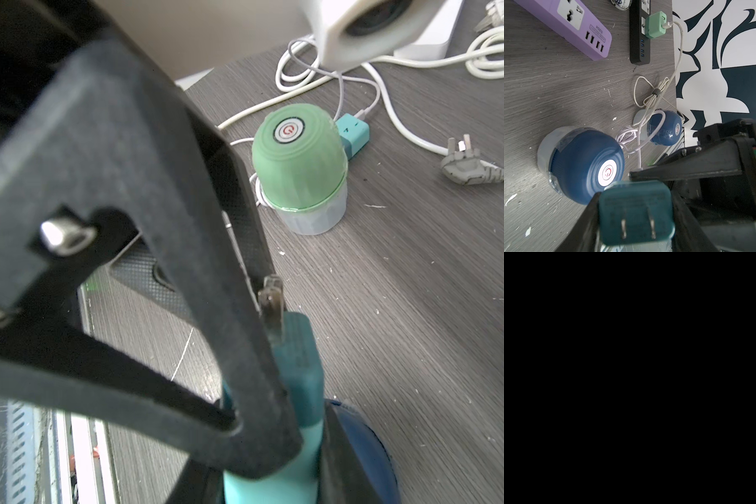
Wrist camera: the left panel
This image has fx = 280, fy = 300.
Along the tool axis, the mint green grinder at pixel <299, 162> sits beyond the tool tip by 17.6 cm.
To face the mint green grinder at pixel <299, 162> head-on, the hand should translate 1.2 cm right and 4.8 cm up.
